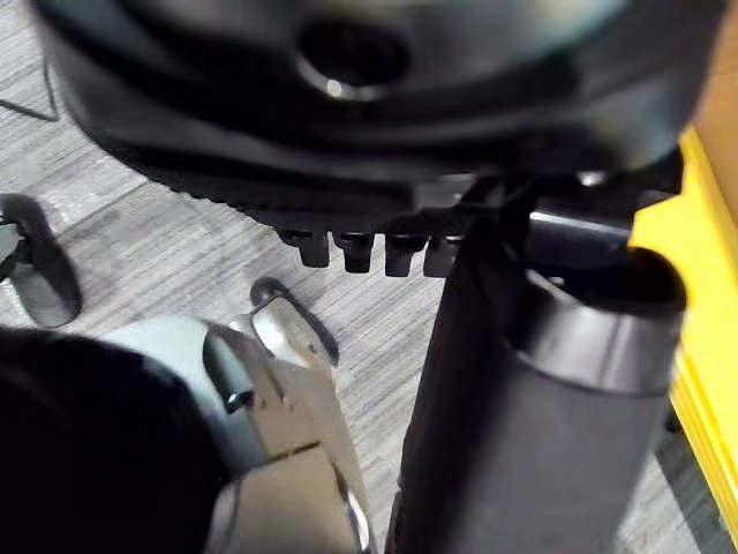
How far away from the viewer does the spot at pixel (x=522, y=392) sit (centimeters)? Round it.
Around 5 centimetres
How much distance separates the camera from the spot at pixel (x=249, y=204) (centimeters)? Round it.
Around 6 centimetres
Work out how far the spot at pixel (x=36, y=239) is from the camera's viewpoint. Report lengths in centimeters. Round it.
Around 49 centimetres
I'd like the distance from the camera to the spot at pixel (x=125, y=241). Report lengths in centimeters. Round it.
Around 52 centimetres
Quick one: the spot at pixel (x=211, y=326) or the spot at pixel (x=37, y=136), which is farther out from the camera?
The spot at pixel (x=37, y=136)
